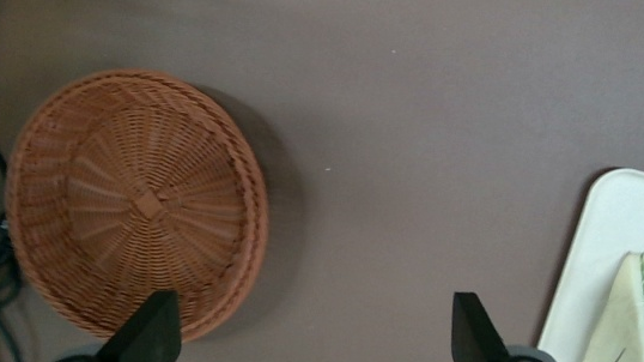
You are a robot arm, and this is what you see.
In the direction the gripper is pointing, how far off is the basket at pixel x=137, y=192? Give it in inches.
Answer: 13.7
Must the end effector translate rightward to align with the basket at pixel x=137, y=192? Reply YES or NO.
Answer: NO
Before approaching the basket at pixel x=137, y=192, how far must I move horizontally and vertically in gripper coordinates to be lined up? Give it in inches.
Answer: left 8.9, down 2.1
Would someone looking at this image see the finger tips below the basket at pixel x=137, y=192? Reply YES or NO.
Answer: YES
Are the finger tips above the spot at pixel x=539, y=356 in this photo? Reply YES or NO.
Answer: YES
